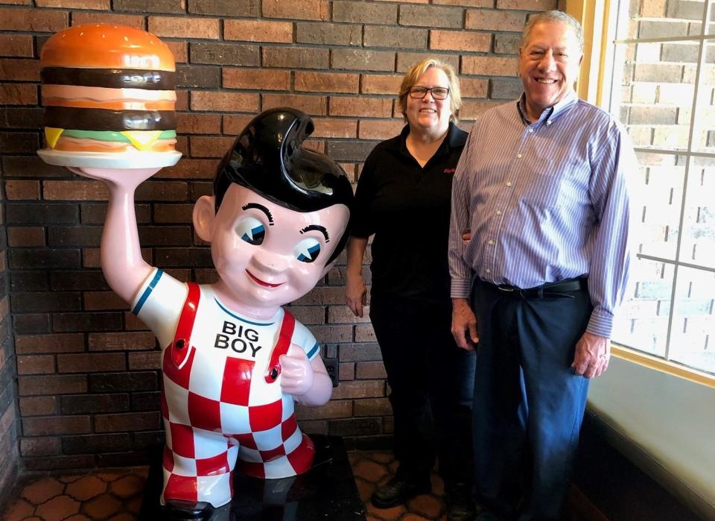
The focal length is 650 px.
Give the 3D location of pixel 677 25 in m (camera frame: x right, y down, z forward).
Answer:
(1.07, -0.79, 2.17)

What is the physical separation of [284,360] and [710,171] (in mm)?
1494

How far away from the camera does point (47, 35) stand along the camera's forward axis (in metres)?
2.07

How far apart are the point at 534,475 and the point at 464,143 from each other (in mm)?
976

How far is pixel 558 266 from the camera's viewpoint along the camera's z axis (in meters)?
1.64

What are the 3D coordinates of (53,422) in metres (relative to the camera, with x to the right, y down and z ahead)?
(-1.10, 0.59, 2.34)

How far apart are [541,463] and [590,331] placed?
404 millimetres

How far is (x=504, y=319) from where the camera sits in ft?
5.73

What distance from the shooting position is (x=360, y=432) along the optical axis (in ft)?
8.48

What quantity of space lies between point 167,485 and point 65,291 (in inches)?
31.8

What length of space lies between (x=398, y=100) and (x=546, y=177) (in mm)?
665

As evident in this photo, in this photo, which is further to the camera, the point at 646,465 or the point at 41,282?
the point at 41,282

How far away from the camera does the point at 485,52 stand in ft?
7.72

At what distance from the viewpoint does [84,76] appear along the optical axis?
5.22 ft

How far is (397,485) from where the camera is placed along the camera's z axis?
86.7 inches

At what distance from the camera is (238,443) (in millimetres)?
1949

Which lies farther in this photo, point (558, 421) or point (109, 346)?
point (109, 346)

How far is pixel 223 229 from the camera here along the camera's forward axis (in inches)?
70.2

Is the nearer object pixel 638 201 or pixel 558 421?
pixel 558 421

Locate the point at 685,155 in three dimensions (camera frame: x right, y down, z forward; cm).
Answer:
(109, -35, 215)

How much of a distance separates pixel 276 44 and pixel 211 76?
25 centimetres
